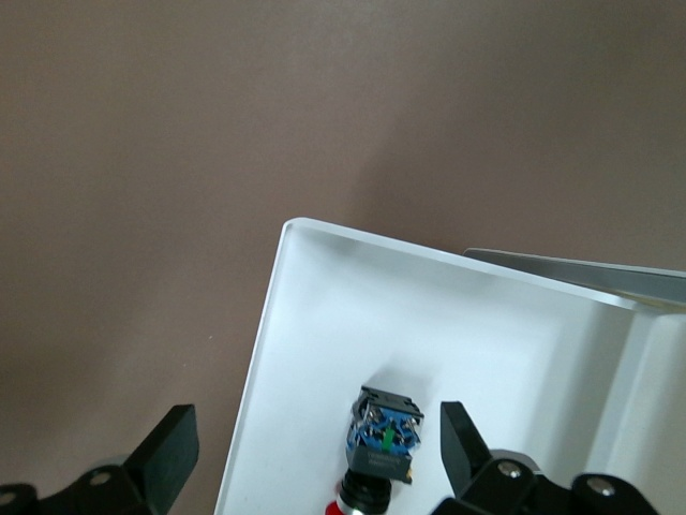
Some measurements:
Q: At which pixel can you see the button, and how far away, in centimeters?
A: (384, 439), 22.4 centimeters
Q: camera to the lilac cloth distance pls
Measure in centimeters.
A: I can't spot any lilac cloth.
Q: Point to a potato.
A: I can't answer that: there isn't a potato in the photo.
